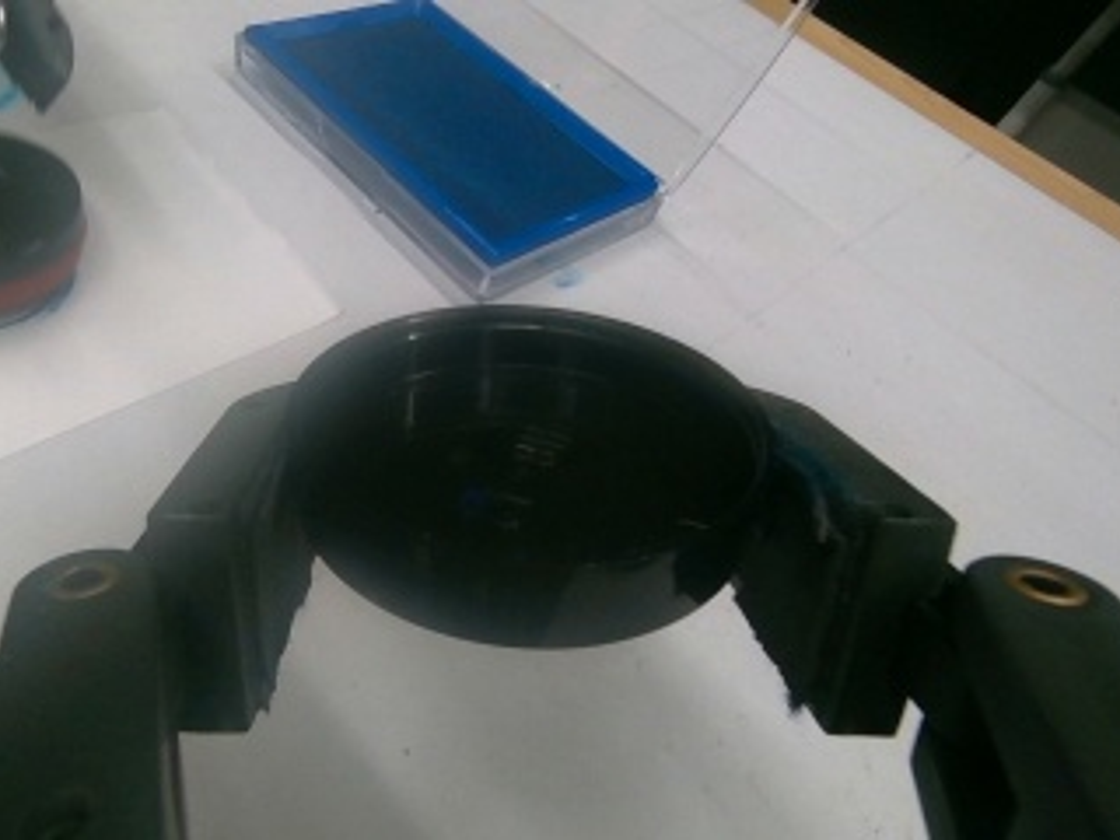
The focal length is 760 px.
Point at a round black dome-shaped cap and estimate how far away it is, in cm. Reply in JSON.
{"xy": [526, 449], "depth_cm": 9.0}
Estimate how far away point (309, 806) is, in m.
0.140
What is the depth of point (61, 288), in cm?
19.1
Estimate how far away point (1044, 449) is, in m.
0.248
